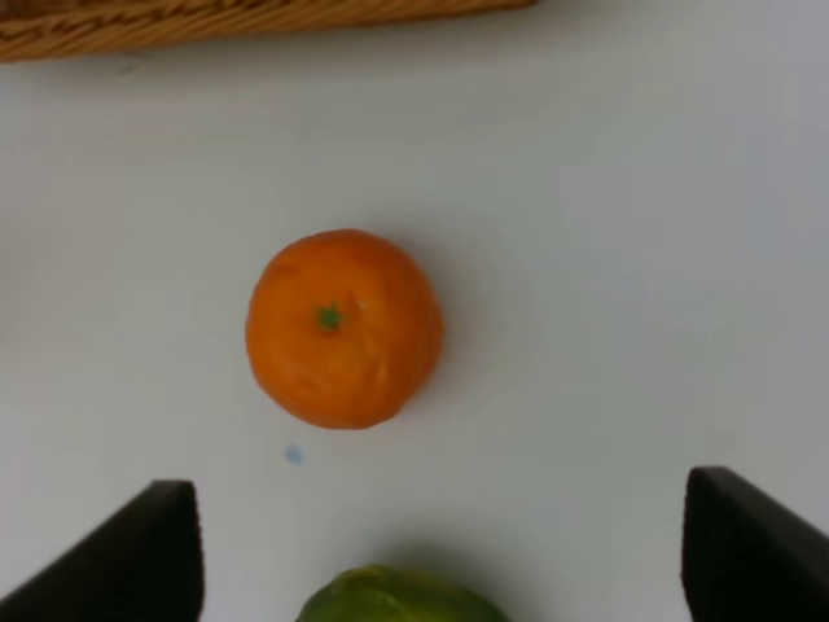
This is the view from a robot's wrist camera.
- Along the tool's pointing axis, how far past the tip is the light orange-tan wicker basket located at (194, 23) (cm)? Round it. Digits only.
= 25
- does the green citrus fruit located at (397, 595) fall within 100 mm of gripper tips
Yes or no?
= no
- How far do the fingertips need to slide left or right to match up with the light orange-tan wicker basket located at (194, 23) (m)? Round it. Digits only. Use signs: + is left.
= 0.09
